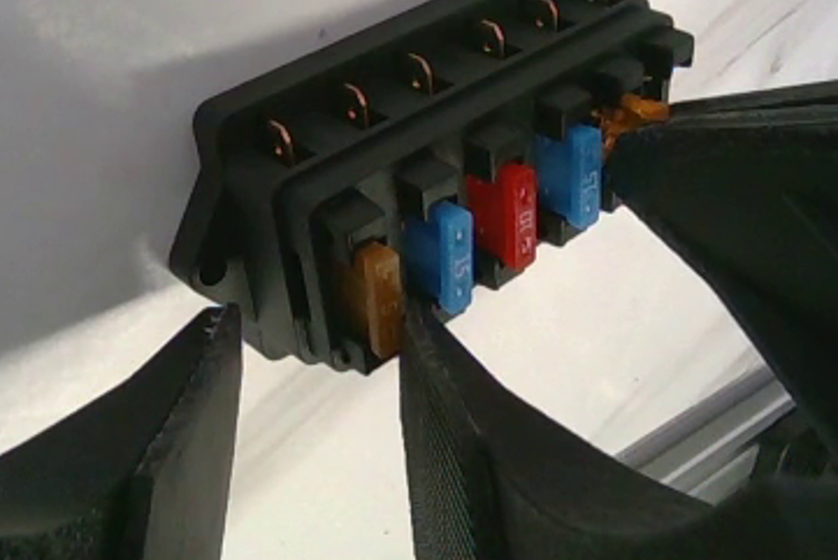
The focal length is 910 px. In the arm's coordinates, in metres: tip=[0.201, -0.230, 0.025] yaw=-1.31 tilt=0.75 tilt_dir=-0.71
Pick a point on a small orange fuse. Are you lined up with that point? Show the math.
Small orange fuse: at (372, 300)
Spot straight below the gripper: (275, 311)
Offset right in the image ≈ 0.009 m
Offset up in the image ≈ 0.006 m
Image right, in the arm's axes = (cos(yaw), sin(yaw)) = (cos(-1.31), sin(-1.31)) = (0.258, -0.966)
Image up, in the arm's axes = (-sin(yaw), cos(yaw)) = (0.966, 0.258)
Move = offset right · image right + offset up · image up = 0.009 · (0.258, -0.966) + 0.006 · (0.966, 0.258) = (0.008, -0.007) m
Target = tip + move = (0.201, -0.230) + (0.008, -0.007) = (0.209, -0.237) m
Distance to move = √(0.008² + (-0.007)²) = 0.011 m
Lined up (within 0.02 m)? 0.011 < 0.02, so yes
